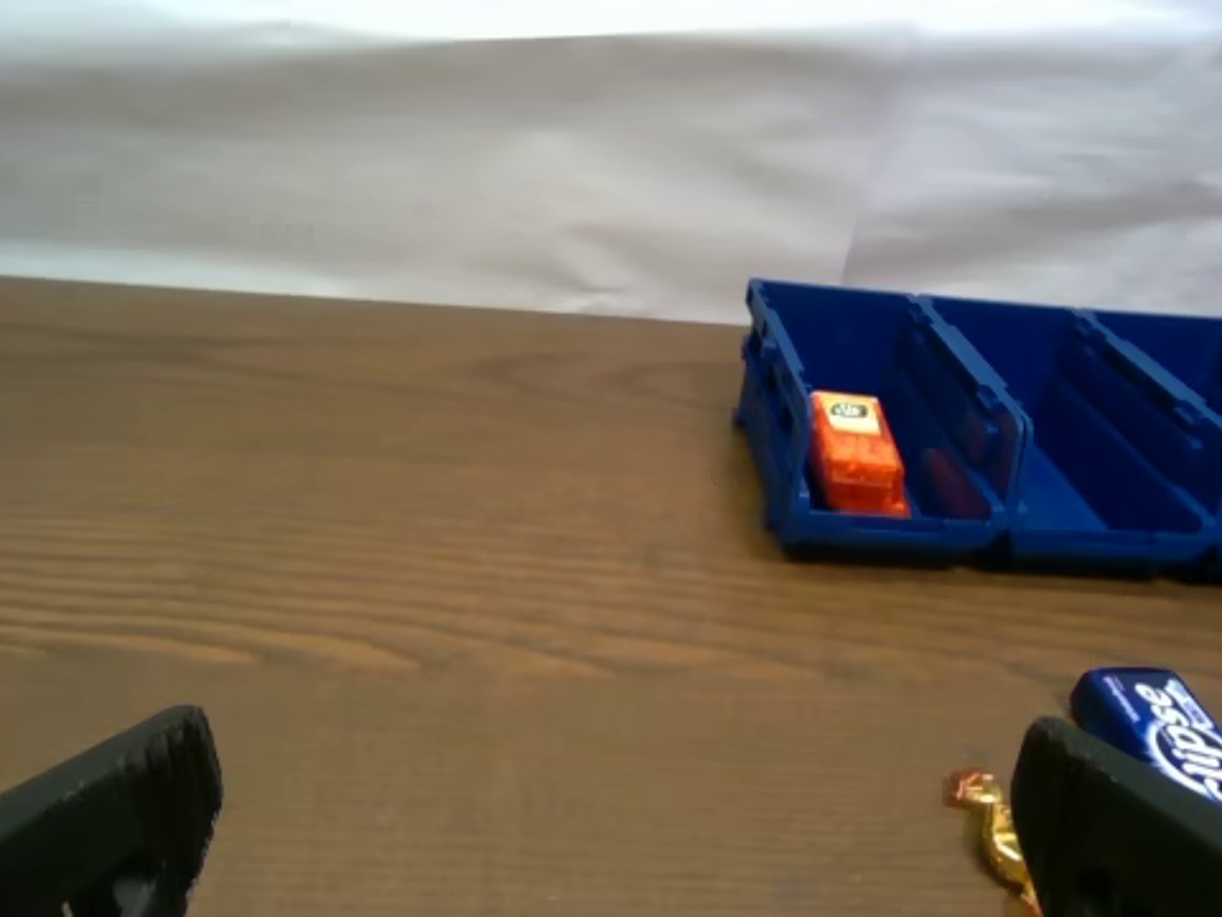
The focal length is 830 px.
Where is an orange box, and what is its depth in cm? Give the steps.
Position in the image: (856, 459)
Edge pixels: (810, 453), (899, 453)
Size in pixels = 899 - 810 = 89 px
Actual size: about 4.3 cm
Distance from the camera = focal length * actual size / size in pixels = 830 * 4.3 / 89 = 40.1 cm
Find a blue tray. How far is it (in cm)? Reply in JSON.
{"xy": [1121, 436], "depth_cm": 43.1}
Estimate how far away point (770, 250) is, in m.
0.593
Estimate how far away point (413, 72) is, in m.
0.533
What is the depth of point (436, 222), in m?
0.588
